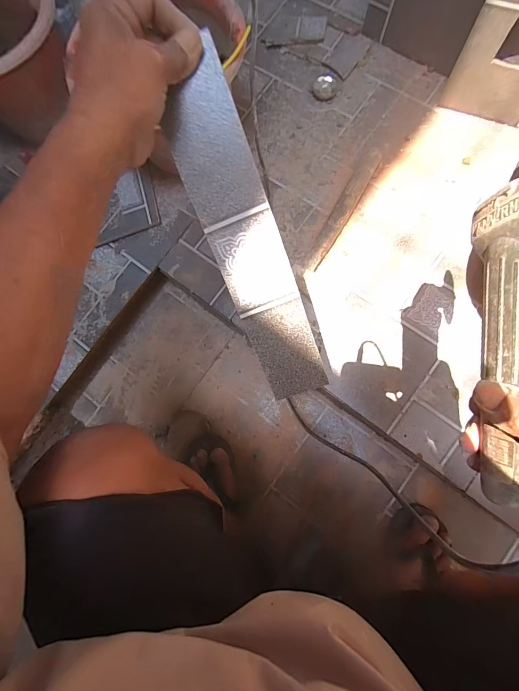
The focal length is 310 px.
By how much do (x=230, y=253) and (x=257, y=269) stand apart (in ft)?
0.111

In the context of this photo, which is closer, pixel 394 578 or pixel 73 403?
pixel 394 578

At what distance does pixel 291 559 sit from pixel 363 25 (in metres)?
1.114

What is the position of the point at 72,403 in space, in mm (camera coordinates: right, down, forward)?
(-421, 130, 705)

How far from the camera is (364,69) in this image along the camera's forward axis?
2.156ft

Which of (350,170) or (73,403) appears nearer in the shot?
(350,170)

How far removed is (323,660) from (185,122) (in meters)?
0.465

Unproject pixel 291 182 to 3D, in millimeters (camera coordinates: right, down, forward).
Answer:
(66, -333, 640)

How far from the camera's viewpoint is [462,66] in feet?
1.863

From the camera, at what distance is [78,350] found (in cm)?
64.0

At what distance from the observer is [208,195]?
12.65 inches

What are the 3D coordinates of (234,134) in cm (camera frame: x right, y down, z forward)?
(-2.4, -20.3, 30.1)

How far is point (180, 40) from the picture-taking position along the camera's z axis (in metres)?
0.264

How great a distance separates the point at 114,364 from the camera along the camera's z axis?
710 millimetres

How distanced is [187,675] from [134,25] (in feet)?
1.550

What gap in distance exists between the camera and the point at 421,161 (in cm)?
60.7

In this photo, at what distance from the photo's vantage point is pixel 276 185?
2.109ft

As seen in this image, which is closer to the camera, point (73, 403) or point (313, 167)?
point (313, 167)

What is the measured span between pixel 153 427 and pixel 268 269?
48.2cm

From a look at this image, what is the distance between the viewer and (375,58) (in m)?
0.657

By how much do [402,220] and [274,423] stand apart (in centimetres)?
47.4
